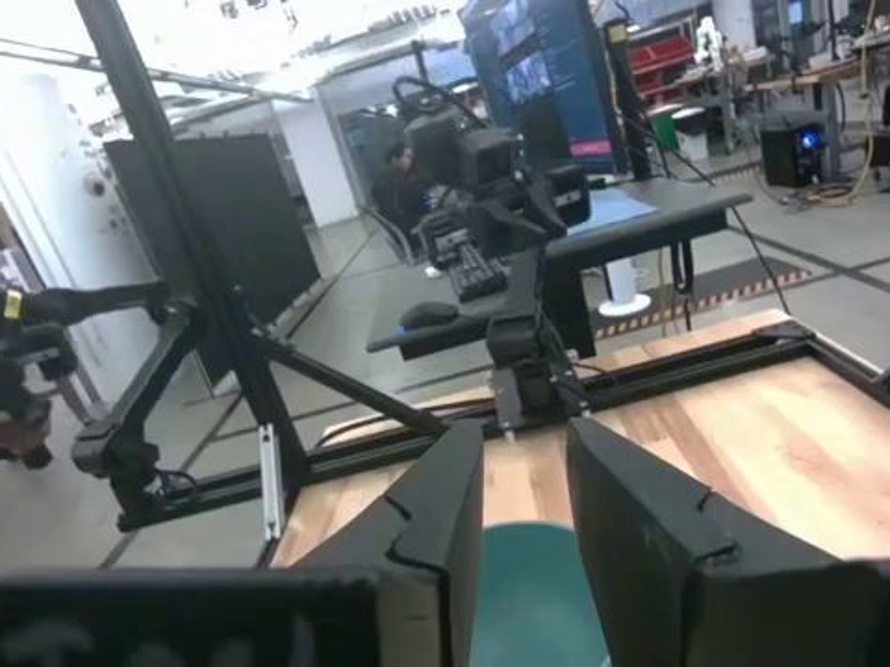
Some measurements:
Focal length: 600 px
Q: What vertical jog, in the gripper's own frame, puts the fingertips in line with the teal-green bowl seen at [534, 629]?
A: 0.244 m down
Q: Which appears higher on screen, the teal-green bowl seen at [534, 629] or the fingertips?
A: The fingertips
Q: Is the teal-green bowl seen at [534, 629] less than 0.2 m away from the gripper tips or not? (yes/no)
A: No
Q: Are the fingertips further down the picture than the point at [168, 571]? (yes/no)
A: No
